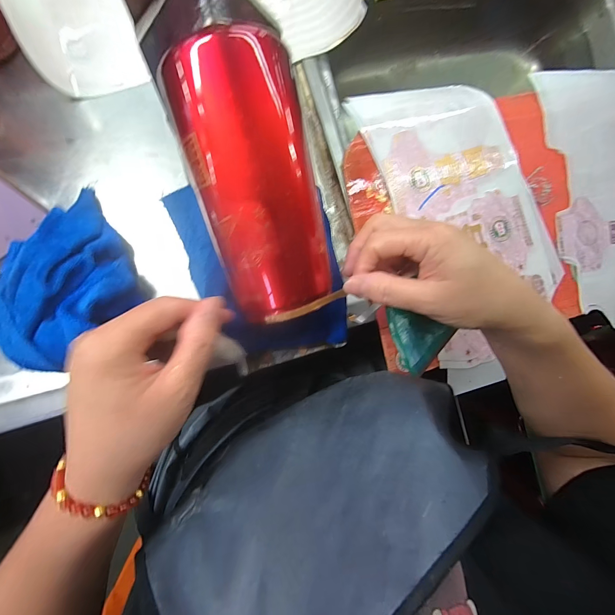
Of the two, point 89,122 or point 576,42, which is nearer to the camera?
point 89,122

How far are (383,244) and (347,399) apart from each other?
0.142 metres

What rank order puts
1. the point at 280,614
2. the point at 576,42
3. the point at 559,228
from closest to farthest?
1. the point at 280,614
2. the point at 559,228
3. the point at 576,42

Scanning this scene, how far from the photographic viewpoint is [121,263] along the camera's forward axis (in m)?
0.245

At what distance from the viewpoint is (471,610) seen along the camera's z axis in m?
0.139

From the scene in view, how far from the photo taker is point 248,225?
17.7 cm

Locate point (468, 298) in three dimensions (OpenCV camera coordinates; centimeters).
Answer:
(10.4, -0.6, 18.5)

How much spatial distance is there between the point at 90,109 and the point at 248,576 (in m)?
0.384

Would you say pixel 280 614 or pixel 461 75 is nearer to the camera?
pixel 280 614

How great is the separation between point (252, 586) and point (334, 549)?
0.048 metres

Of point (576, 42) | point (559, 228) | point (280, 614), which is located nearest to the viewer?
point (280, 614)

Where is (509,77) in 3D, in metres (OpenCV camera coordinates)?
(0.303, -0.347, 0.430)

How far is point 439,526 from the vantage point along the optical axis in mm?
164

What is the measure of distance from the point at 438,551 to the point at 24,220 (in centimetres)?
37.3

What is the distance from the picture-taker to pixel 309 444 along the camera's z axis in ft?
0.756

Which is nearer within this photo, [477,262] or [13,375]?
[477,262]

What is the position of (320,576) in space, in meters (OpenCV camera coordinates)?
(0.007, 0.148, 0.157)

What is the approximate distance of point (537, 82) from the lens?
13.25 inches

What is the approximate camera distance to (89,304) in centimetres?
21.5

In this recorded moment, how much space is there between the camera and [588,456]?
251 mm

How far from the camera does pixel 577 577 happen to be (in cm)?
15.3
